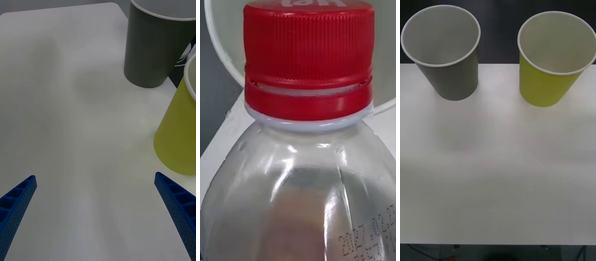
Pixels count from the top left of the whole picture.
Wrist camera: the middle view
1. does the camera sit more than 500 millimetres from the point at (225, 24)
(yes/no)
No
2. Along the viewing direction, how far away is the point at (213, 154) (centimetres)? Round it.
46 centimetres
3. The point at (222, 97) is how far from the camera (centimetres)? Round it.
122 centimetres
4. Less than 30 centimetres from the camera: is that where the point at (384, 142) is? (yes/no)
No
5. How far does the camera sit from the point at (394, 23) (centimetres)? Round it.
34 centimetres
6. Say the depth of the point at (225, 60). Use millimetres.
238 millimetres
